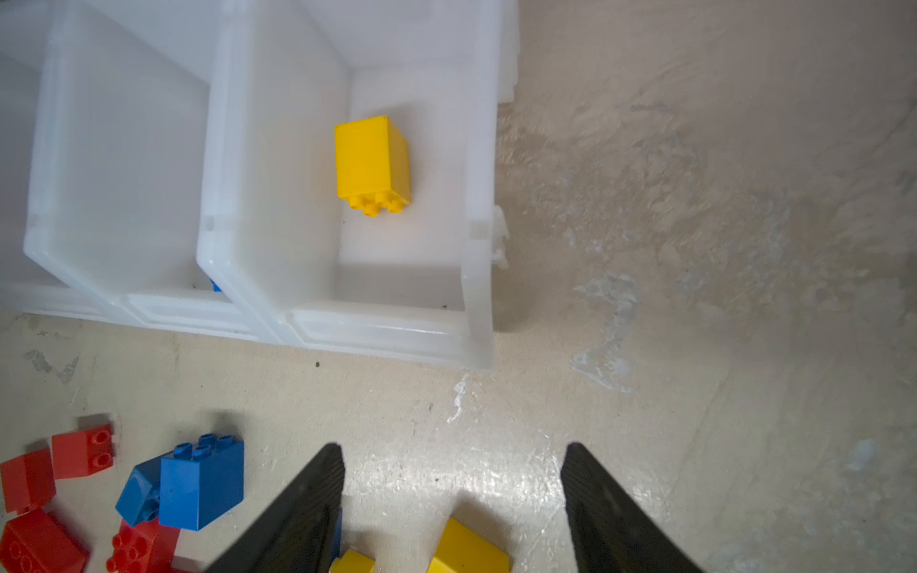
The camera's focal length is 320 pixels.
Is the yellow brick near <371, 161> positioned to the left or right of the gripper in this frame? left
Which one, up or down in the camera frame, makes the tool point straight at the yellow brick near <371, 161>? up
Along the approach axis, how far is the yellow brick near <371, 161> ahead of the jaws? 4.8 inches
